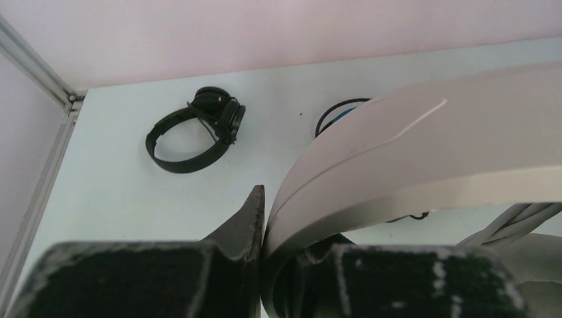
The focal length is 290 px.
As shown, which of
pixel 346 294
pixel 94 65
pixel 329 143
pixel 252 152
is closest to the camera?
pixel 346 294

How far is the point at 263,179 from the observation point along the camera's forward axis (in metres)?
0.471

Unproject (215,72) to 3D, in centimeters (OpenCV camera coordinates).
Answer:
(-14.5, -18.7, 61.1)

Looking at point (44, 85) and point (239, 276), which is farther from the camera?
point (44, 85)

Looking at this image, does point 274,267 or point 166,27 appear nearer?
point 274,267

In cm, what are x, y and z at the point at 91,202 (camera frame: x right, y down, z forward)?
(-31.7, 7.1, 46.7)

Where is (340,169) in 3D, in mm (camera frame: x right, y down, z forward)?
(14, 2, 70)

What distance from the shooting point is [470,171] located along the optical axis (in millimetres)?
52

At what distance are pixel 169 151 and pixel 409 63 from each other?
1.672ft

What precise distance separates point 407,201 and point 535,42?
0.798 m

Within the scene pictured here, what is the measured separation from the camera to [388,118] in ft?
0.230

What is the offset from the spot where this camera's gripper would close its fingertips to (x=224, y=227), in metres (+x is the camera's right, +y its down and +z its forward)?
(-0.016, 0.004, -0.057)

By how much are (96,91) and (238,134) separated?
0.342 metres

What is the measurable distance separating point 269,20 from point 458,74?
391 mm

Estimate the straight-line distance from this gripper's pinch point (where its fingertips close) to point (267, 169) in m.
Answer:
0.331

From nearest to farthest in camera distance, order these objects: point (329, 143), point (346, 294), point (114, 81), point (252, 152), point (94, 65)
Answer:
point (346, 294)
point (329, 143)
point (252, 152)
point (94, 65)
point (114, 81)

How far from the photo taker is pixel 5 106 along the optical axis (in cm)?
49.8

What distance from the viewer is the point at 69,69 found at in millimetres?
575

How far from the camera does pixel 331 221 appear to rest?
6.8cm

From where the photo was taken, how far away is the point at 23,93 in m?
0.533

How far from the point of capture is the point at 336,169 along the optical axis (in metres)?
0.071

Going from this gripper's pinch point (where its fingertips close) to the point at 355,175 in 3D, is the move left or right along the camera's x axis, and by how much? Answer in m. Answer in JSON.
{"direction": "right", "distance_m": 0.019}

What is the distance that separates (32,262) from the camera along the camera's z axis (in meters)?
0.421

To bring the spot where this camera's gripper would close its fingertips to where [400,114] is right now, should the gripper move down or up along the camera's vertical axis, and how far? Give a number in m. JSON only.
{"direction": "up", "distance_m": 0.029}

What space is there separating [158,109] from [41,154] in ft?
0.803

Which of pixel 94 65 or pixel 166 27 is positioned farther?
pixel 94 65

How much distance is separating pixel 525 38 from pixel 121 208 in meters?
0.871
